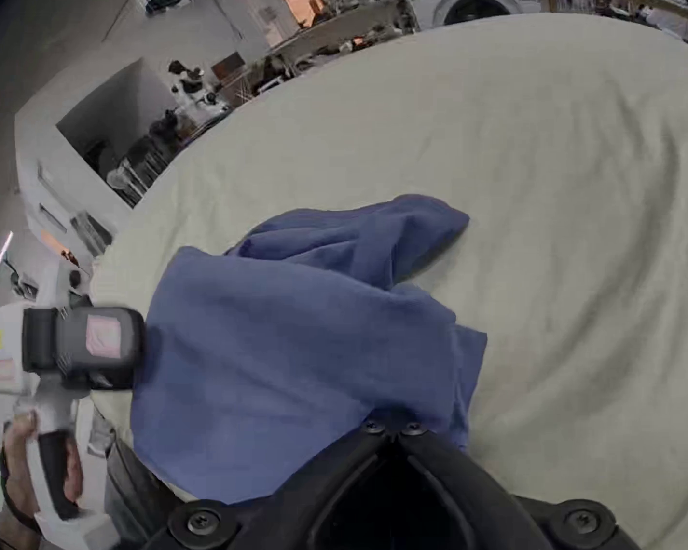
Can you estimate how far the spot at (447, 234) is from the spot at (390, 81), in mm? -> 325 mm
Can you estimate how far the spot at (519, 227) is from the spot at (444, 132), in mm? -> 126 mm
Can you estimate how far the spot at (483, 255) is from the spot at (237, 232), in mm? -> 230 mm
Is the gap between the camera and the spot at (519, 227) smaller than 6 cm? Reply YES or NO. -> NO
